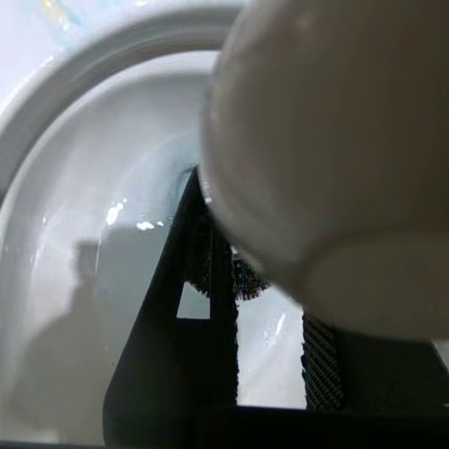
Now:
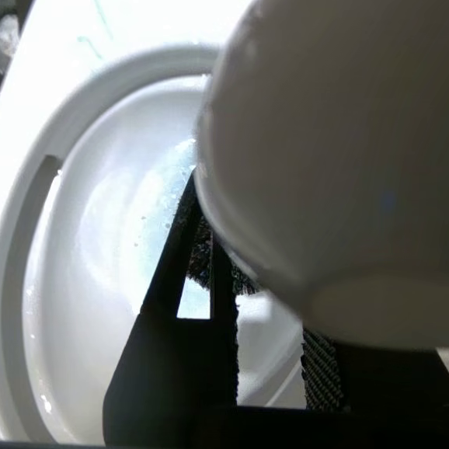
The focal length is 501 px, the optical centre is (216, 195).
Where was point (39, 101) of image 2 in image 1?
out of view
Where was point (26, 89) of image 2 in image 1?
out of view
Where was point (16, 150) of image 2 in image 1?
out of view
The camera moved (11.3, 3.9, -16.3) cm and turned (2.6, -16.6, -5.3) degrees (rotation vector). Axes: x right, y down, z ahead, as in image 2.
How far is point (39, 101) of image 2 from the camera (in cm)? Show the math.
In image 1: out of view, so can't triangulate
Depth by eye ≈ 43.4 cm
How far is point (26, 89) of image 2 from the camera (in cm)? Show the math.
In image 1: out of view, so can't triangulate
Depth by eye ≈ 43.7 cm
